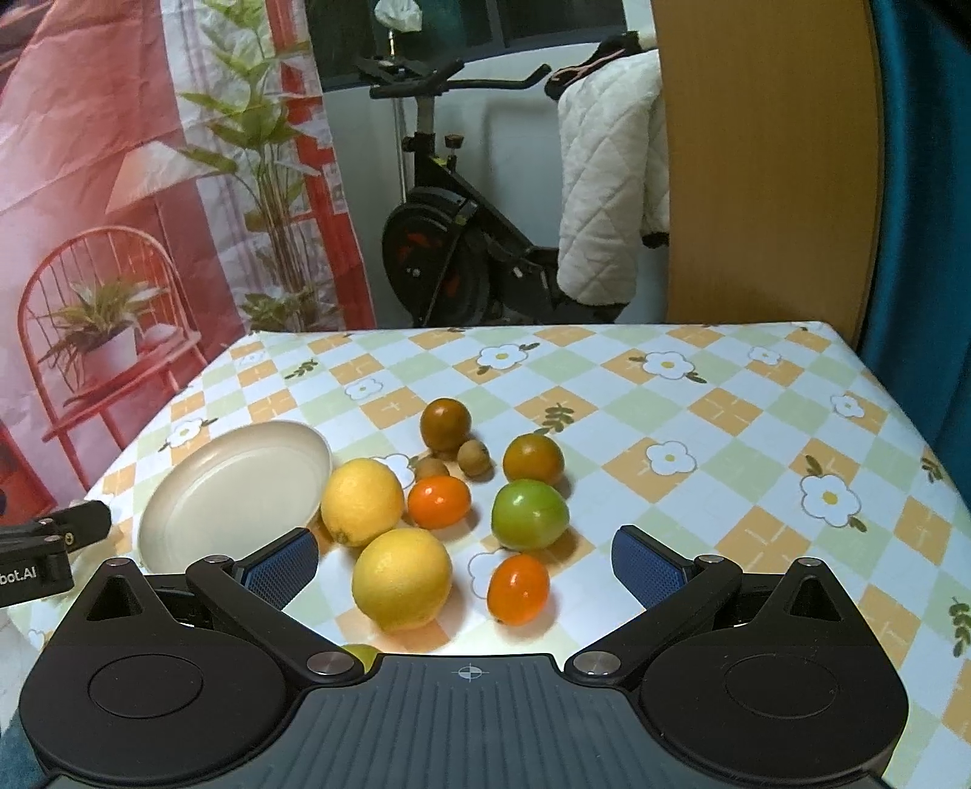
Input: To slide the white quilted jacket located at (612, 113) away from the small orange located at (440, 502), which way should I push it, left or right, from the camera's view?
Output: Right.
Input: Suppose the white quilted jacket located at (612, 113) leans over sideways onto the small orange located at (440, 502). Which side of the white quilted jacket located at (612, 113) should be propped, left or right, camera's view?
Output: Left.
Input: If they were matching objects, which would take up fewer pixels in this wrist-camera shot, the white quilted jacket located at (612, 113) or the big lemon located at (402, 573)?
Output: The white quilted jacket.
